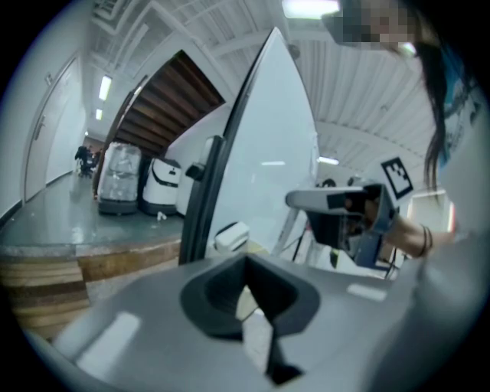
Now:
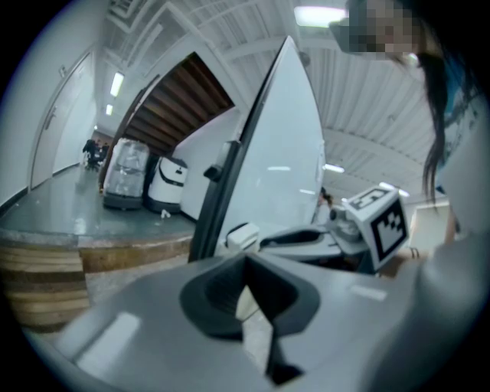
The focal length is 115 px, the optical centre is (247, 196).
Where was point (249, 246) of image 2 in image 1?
[239, 247]
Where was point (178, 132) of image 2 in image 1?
[169, 132]
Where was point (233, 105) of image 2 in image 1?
[223, 101]
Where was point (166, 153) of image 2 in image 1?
[158, 154]
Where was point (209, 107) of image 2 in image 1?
[199, 105]
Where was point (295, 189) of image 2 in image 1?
[289, 184]
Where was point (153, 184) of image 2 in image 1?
[147, 186]
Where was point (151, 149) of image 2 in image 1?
[143, 151]
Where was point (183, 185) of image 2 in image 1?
[177, 186]
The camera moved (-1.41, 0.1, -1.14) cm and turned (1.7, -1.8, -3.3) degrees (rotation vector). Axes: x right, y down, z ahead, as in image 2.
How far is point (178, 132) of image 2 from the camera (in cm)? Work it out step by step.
Match in image 1: (169, 132)
Lens distortion: too large to triangulate
Estimated depth ≈ 234.4 cm
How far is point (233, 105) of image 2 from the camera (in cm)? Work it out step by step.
Match in image 1: (223, 101)
Lens distortion: too large to triangulate
Estimated depth ≈ 211.2 cm
